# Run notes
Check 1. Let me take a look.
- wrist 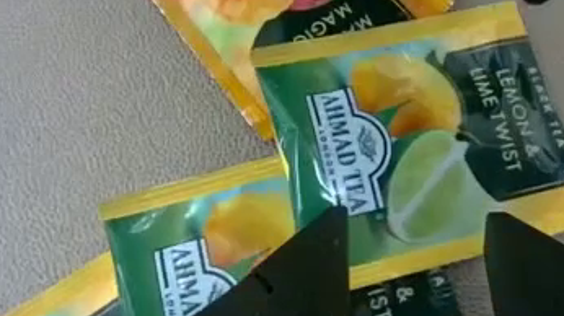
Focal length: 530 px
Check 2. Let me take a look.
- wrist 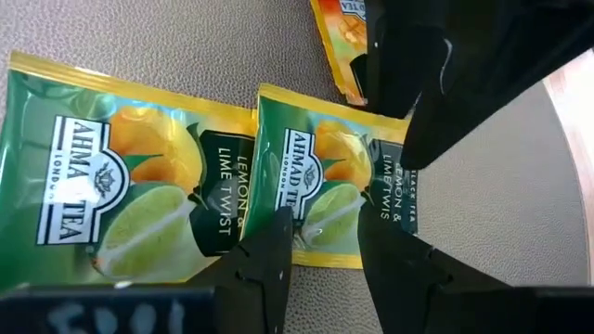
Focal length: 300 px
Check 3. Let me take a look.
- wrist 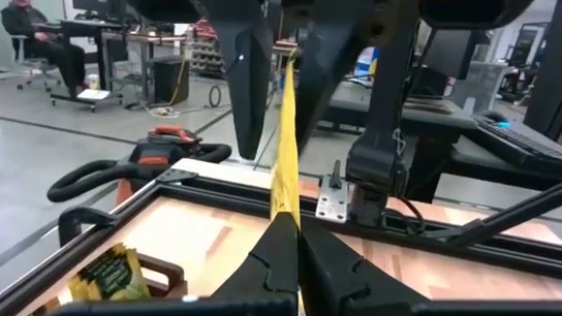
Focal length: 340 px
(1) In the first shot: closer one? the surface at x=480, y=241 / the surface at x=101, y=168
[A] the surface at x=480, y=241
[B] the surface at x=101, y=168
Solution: A
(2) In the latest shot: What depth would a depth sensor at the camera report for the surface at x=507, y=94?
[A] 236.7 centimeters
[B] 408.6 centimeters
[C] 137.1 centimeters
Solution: B
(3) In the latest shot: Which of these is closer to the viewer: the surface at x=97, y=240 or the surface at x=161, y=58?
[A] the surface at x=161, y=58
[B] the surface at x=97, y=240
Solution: B
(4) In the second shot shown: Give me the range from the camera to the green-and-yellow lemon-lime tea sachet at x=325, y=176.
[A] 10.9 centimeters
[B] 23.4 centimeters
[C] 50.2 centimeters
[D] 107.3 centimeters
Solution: A
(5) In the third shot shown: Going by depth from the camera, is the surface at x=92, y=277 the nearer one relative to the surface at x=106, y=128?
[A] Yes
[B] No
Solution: A
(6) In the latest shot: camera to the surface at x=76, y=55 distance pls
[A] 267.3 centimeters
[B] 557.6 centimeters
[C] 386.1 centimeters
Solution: C
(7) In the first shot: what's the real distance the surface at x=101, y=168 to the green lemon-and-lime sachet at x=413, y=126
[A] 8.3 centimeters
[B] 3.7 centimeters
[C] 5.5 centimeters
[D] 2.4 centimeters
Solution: A
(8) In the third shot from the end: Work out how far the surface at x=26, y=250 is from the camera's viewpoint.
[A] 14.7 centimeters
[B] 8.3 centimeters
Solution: A
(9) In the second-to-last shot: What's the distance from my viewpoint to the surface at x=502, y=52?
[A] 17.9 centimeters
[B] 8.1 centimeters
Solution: B
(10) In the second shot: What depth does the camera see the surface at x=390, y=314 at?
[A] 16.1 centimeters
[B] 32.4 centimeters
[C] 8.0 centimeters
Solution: C
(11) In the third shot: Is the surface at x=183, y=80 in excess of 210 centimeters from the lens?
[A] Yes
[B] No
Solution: A
